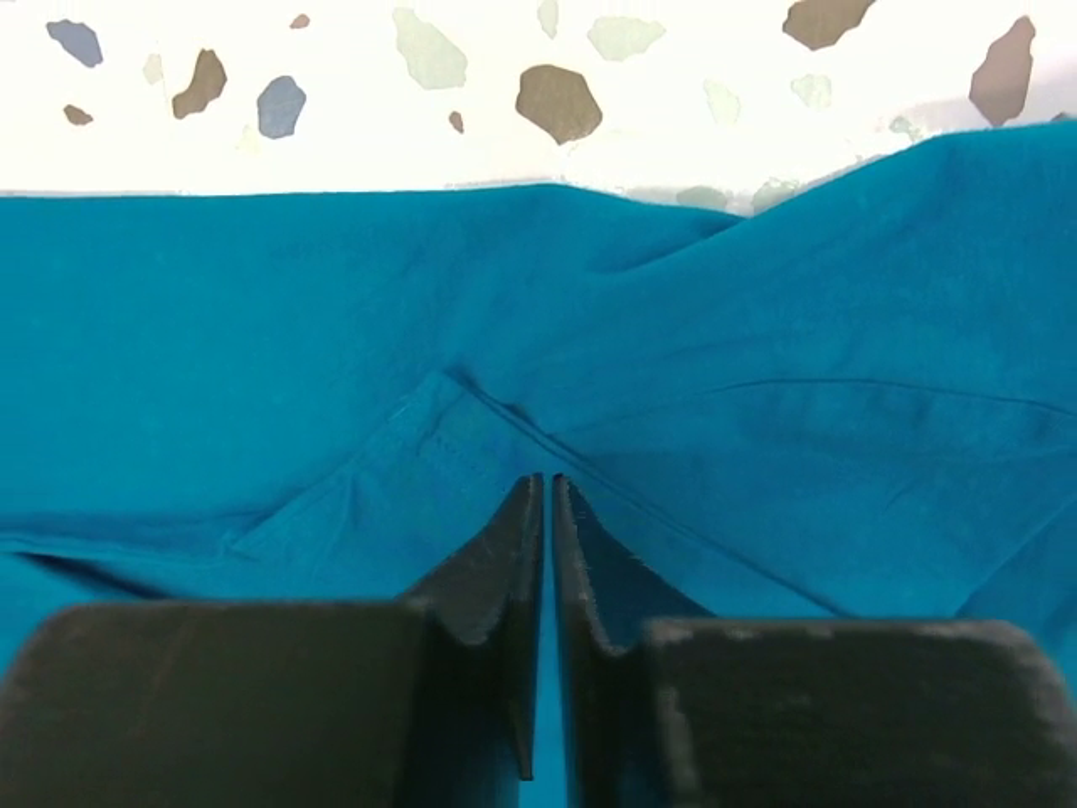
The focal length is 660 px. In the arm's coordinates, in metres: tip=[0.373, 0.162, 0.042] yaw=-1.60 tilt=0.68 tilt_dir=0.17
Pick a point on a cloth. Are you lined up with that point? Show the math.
Cloth: at (271, 396)
Going straight down, the gripper lands at: (560, 465)
Offset right in the picture ≈ -0.082 m
Offset up in the picture ≈ 0.015 m
Picture right, in the arm's axes = (cos(yaw), sin(yaw)) = (cos(-1.60), sin(-1.60)) = (-0.029, -1.000)
Picture up, in the arm's axes = (-sin(yaw), cos(yaw)) = (1.000, -0.029)
Move = offset right × picture right + offset up × picture up = -0.082 × (-0.029, -1.000) + 0.015 × (1.000, -0.029) = (0.017, 0.082) m
Target = tip + move = (0.373, 0.162) + (0.017, 0.082) = (0.390, 0.244) m
Length of the move = √(0.017² + 0.082²) = 0.084 m
Lined up (within 0.02 m)? 0.084 ≥ 0.02, so no
